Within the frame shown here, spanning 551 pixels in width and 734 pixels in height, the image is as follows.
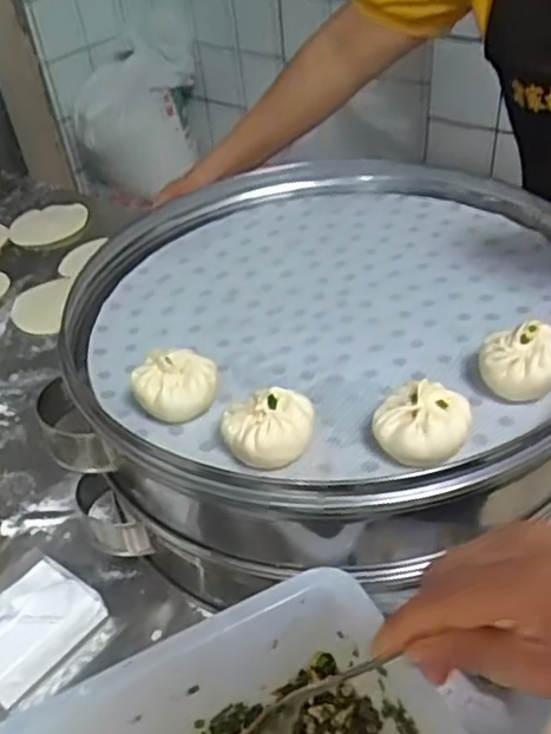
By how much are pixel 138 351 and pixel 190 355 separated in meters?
0.10

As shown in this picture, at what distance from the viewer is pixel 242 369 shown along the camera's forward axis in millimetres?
622

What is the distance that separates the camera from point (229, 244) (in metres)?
0.76

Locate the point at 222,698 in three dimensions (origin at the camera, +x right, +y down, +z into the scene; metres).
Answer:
(-0.040, 0.249, 0.515)

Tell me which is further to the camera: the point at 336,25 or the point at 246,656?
the point at 336,25

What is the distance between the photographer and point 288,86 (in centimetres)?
90.6

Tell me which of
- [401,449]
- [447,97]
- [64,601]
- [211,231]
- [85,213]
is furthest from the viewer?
[447,97]

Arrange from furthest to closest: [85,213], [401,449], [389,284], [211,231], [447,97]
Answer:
[447,97] > [85,213] > [211,231] > [389,284] > [401,449]

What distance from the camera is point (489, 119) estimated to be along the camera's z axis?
1508 millimetres

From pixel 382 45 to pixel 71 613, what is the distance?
70.8 cm

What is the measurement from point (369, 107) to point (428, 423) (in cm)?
127.8

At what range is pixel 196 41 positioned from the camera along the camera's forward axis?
6.400 feet

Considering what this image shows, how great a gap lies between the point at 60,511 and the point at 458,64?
111.4 cm

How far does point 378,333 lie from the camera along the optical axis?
65.0 centimetres

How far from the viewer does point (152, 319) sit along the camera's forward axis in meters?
0.69

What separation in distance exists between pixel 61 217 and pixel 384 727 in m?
0.96

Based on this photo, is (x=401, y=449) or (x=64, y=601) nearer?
(x=401, y=449)

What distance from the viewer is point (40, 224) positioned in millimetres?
1187

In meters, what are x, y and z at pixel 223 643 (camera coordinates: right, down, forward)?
(-0.037, 0.197, 0.492)

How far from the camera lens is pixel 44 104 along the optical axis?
80.98 inches

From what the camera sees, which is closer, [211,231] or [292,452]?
[292,452]

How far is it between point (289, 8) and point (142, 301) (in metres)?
1.37

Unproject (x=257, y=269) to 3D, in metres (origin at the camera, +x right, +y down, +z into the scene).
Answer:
(-0.017, -0.093, 0.723)
